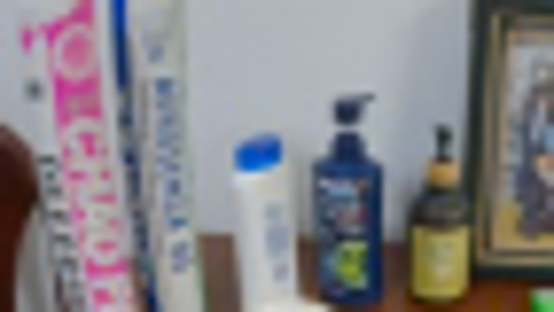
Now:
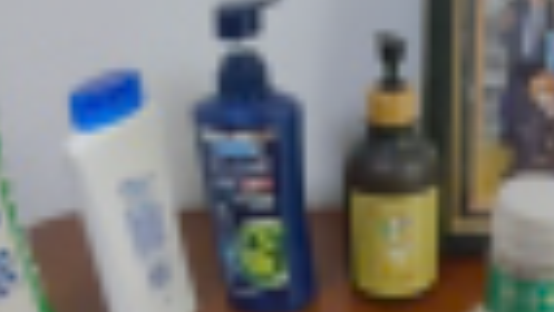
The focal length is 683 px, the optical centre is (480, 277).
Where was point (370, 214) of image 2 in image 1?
[424, 241]
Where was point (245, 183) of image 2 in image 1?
[344, 215]
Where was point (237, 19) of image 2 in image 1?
[347, 110]
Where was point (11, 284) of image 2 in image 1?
[186, 265]
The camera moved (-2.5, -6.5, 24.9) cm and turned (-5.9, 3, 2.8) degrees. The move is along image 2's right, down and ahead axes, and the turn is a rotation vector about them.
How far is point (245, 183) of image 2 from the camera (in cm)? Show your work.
Match in image 1: (344, 215)
Lens distortion: too large to triangulate
Depth ≈ 44.4 cm
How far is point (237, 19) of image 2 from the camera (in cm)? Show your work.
Match in image 1: (347, 110)
Lens distortion: too large to triangulate
Depth ≈ 39.5 cm
